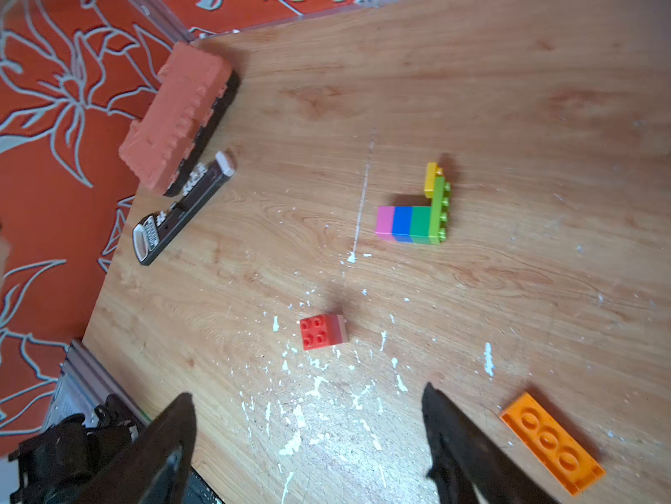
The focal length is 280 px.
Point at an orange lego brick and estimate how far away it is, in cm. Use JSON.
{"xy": [554, 447], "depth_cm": 23.5}
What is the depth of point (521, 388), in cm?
25.9
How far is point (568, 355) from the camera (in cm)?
24.9
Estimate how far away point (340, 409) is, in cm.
33.2
